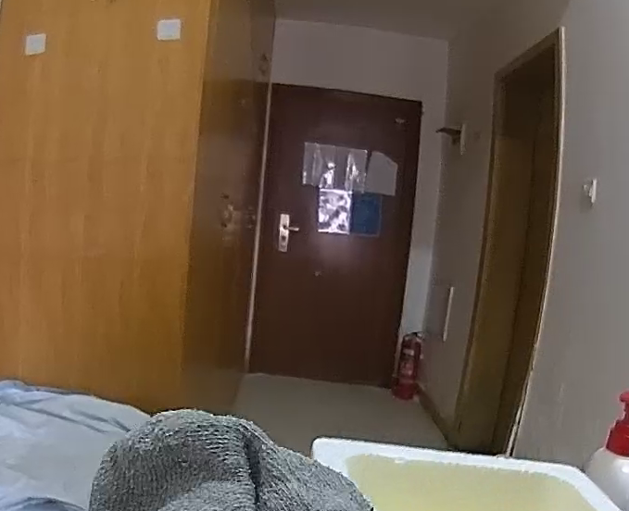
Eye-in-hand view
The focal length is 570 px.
* **the spot at pixel x=446, y=401 vs the spot at pixel x=527, y=324 farther:** spot at pixel x=446, y=401
* **which farther the spot at pixel x=590, y=345 vs the spot at pixel x=565, y=81:** spot at pixel x=565, y=81
* **closer to camera (the spot at pixel x=438, y=252 vs the spot at pixel x=39, y=490):** spot at pixel x=39, y=490
* **the spot at pixel x=547, y=384 distance from lens (cm):** 200
* **3D dist the spot at pixel x=527, y=324 to the spot at pixel x=39, y=490 (cm):** 207
